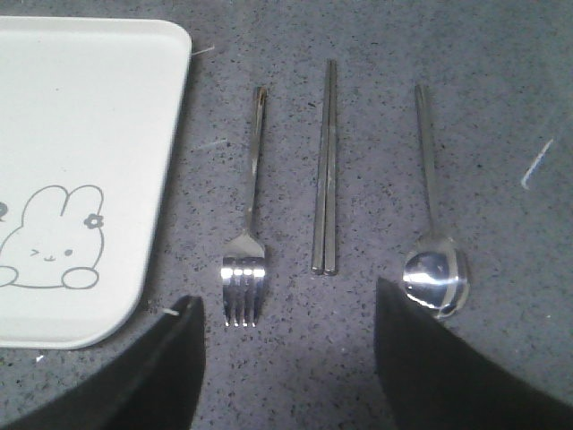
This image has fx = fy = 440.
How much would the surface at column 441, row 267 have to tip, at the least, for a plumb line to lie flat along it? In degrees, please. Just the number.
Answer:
84
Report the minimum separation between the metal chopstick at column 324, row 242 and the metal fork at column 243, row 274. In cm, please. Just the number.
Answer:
2.7
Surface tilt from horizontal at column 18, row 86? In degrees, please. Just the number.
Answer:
1
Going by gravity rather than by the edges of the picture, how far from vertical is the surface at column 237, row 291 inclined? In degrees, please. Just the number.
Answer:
84
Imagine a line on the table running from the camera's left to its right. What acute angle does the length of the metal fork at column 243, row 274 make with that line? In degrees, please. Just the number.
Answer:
89
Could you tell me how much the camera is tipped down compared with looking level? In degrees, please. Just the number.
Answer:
58
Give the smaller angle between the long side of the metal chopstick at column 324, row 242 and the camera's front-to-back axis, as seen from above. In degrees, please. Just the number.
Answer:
3
